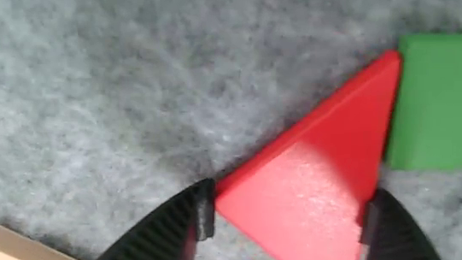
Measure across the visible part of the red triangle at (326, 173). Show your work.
Real size ≈ 3.4 cm
Edge pixels: (254, 157), (376, 184)
Apparent size = √((376 − 254)² + (184 − 157)²) = 125 px
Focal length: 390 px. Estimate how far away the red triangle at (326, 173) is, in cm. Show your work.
Distance from the camera = focal length × real size ÷ apparent size = 390 × 3.4 ÷ 125 = 10.6 cm
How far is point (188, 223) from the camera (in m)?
0.102
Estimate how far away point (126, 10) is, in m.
0.096
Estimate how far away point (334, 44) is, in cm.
9.8
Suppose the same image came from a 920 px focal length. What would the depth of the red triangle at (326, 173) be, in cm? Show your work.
Distance from the camera = focal length × real size ÷ apparent size = 920 × 3.4 ÷ 125 = 25.0 cm
